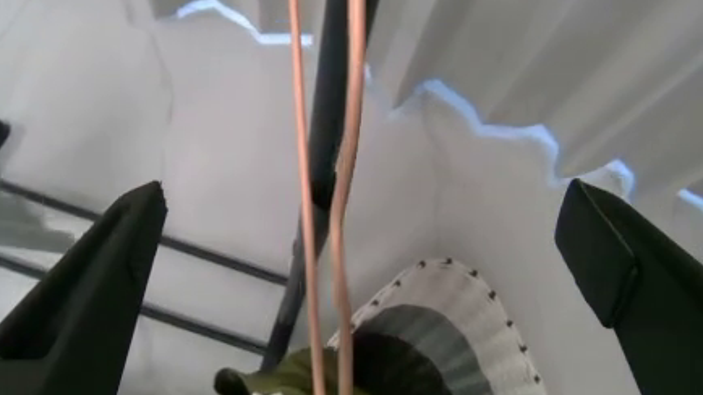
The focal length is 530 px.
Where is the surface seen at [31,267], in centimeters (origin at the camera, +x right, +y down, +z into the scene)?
(-63.0, 13.9, 99.3)

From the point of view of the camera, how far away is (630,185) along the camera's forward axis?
1237 mm

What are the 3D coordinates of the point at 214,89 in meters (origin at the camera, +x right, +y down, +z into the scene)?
(-0.310, -0.243, 1.177)

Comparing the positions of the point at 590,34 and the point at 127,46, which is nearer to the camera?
the point at 590,34

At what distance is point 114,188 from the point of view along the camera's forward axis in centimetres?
107.7

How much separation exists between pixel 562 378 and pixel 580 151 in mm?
482

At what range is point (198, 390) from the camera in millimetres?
978

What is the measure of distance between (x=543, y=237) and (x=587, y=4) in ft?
1.72

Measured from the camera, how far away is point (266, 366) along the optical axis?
0.99 m

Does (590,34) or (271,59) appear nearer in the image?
(590,34)

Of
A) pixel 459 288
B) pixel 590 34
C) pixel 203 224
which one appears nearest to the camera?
pixel 459 288

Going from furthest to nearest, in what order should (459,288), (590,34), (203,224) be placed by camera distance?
(203,224) → (590,34) → (459,288)

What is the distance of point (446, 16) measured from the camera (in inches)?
37.01

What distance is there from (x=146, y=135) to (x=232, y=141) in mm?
186

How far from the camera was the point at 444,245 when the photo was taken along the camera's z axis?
1.14m

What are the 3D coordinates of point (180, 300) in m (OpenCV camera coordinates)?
(-0.340, 0.204, 1.022)

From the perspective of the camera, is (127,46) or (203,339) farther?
(127,46)

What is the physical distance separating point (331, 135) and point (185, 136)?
0.91 m

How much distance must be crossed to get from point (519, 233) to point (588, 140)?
243 millimetres

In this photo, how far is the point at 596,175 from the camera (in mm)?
1235

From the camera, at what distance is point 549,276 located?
3.792 feet

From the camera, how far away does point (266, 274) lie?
1.05 m

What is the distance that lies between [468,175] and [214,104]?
1.941ft
